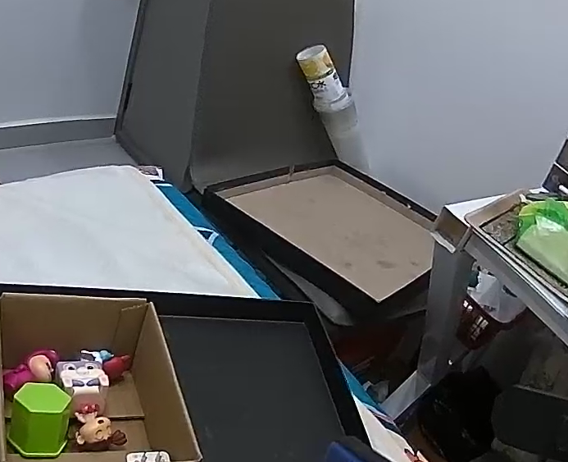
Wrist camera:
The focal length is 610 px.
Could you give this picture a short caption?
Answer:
Toys in a box in a cluttered room
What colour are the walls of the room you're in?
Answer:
Pale grey
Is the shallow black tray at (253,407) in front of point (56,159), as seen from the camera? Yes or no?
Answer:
yes
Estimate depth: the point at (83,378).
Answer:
Estimated at 53.6 centimetres.
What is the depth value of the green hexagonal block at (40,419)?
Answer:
Its depth is about 47.6 centimetres.
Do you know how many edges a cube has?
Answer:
Twelve
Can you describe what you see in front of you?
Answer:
I see a cluttered room with a cardboard box of small toys, shallow black-rimmed trays, a flat white surface, and a table on the right with a green plastic item on it.
